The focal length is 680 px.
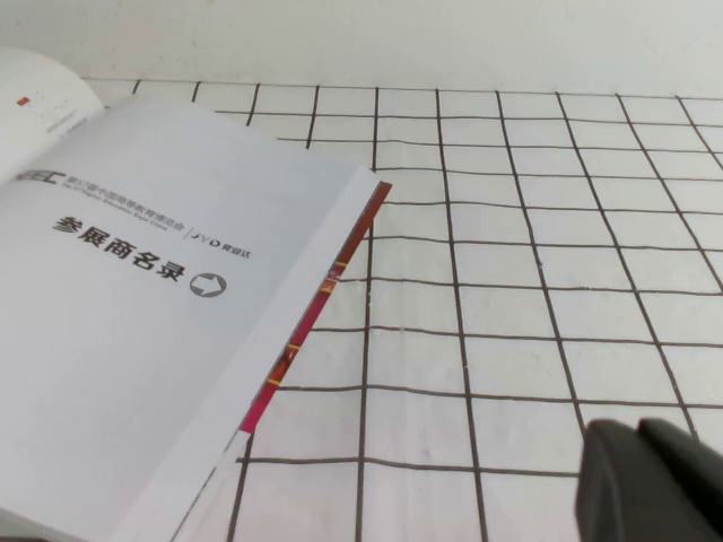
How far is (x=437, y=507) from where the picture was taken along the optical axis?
0.271 m

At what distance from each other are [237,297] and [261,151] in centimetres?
15.1

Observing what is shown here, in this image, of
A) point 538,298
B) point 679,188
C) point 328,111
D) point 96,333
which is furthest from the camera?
point 328,111

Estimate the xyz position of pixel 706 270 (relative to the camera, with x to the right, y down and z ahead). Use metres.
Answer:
(0.196, -0.009, 0.391)

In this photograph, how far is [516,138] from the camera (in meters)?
0.502

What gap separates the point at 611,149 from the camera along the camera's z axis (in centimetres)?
49.4

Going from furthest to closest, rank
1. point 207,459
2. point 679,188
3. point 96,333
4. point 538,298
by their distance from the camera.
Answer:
point 679,188
point 538,298
point 96,333
point 207,459

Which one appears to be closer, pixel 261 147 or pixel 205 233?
pixel 205 233

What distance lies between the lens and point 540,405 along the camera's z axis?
1.023 ft

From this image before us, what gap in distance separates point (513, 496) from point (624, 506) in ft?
0.644

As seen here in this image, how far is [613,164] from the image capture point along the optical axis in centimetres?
47.9

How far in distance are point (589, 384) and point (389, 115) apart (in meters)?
0.279

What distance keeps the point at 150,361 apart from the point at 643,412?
224mm

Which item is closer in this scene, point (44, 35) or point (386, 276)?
point (386, 276)

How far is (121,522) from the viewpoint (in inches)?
9.90

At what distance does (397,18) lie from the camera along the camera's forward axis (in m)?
0.525

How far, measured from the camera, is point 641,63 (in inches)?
21.43

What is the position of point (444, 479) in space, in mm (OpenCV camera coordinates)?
(35, 79, 281)

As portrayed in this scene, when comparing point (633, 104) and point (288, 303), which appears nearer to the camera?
point (288, 303)

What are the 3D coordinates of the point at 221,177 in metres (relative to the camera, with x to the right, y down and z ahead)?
(-0.087, -0.069, 0.436)

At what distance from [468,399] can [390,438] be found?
4.3 centimetres

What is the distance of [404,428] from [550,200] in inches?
8.32

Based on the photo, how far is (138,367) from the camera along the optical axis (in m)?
0.310
